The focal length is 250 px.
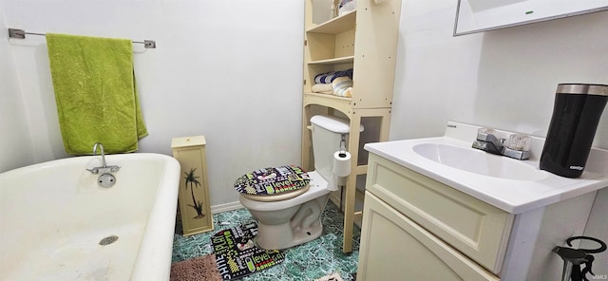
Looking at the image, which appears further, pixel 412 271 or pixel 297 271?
pixel 297 271

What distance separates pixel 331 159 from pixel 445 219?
86cm

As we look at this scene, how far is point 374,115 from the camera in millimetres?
1425

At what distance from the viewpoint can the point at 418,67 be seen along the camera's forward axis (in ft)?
4.29

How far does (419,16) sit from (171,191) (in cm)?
144

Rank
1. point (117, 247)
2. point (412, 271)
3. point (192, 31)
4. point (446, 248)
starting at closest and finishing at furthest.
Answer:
point (446, 248) < point (412, 271) < point (117, 247) < point (192, 31)

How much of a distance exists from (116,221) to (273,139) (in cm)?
114

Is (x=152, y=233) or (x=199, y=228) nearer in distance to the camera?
(x=152, y=233)

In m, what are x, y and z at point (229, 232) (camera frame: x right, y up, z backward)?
(-0.52, -0.64, -1.75)

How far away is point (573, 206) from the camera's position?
0.70 m

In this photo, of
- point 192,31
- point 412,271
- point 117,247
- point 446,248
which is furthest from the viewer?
point 192,31

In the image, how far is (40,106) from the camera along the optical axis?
145 cm

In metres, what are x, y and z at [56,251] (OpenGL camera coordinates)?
(-1.26, -0.56, -1.28)

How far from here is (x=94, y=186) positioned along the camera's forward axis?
1432 mm

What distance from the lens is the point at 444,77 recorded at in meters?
1.19

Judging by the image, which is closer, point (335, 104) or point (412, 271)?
point (412, 271)

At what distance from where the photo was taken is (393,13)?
135 cm

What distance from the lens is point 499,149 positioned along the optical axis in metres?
0.92

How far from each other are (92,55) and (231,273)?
1469mm

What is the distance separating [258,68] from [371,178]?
1271mm

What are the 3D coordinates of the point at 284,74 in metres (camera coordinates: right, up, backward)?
(-0.15, 0.52, -1.96)

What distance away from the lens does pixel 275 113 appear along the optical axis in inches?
79.0

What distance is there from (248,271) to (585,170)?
1468mm
